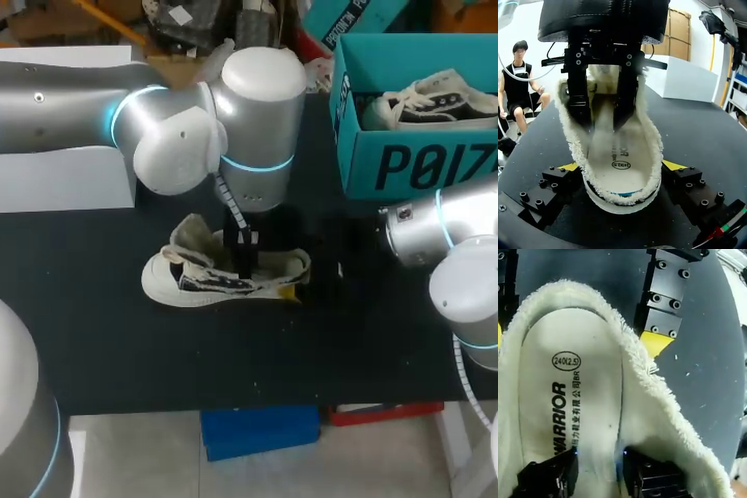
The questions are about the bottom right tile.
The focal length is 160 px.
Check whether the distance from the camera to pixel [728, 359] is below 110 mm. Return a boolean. False
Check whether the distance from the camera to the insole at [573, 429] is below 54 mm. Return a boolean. False
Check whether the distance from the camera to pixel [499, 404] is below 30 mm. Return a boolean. False
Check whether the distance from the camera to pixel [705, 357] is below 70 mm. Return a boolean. False
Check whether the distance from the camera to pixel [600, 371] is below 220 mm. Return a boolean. True
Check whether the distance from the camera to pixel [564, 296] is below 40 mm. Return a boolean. False
